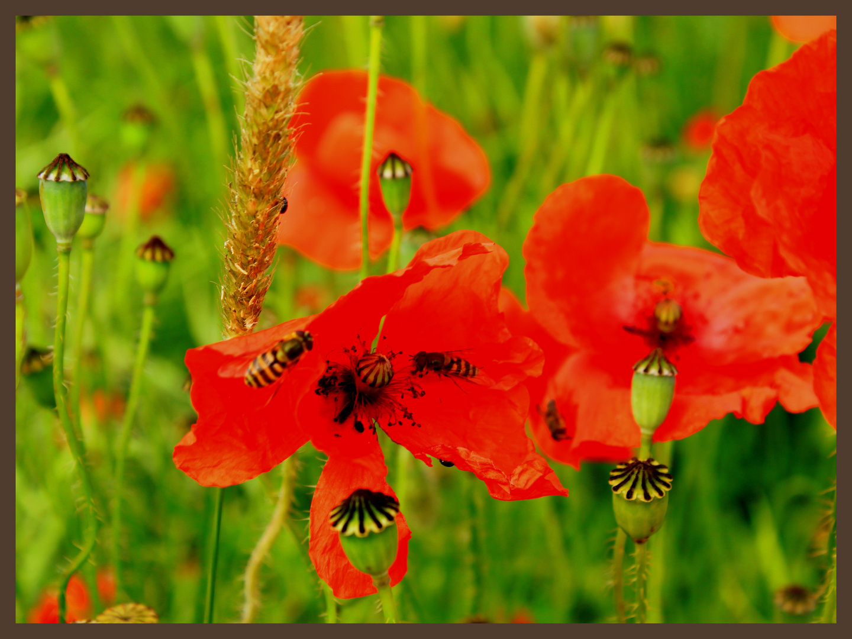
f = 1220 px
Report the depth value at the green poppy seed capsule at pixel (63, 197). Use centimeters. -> 22.6 cm.
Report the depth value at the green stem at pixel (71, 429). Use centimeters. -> 23.2 cm.
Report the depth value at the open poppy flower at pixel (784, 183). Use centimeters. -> 22.0 cm.
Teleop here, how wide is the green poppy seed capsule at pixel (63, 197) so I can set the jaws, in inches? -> 0.3 in.
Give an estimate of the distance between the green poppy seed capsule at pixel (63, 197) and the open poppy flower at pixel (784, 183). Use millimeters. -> 133 mm.
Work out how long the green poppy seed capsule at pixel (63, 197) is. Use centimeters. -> 1.8 cm.
